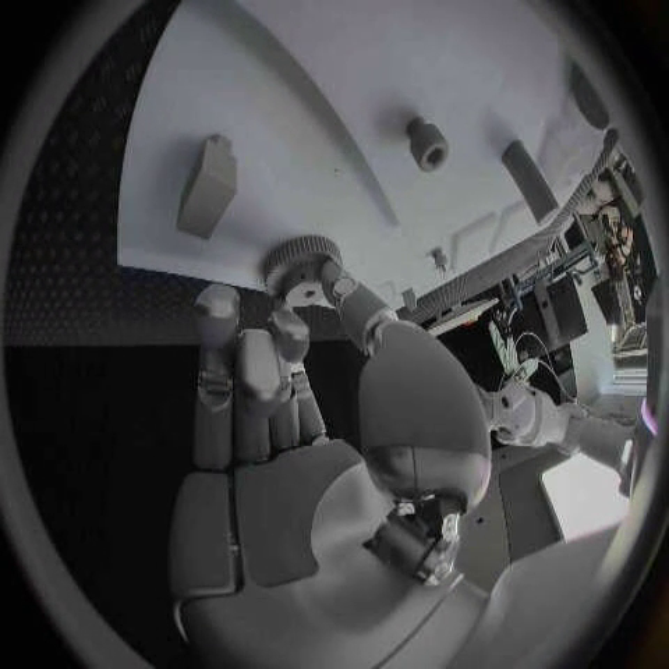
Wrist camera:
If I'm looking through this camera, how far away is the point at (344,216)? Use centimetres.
Depth: 10.7 centimetres.
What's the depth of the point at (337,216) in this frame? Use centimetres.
About 10.5 centimetres from the camera.
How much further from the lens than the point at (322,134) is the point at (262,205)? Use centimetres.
That's about 2.4 centimetres.
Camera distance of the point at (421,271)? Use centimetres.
Around 22.0 centimetres.
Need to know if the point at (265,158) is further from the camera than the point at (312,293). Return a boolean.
False
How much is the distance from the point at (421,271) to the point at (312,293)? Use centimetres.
15.9 centimetres or so.
